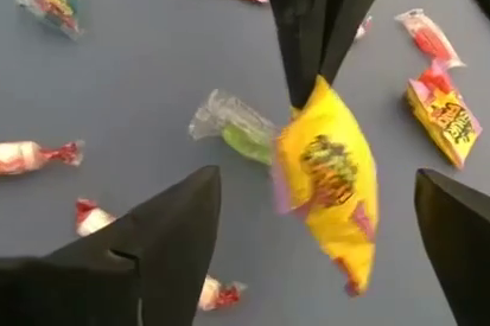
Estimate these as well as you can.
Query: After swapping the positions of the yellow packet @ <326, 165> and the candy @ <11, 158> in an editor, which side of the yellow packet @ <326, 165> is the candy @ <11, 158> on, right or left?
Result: right
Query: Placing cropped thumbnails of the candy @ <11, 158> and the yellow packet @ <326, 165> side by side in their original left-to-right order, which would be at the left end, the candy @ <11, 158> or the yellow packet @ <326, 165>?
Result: the candy
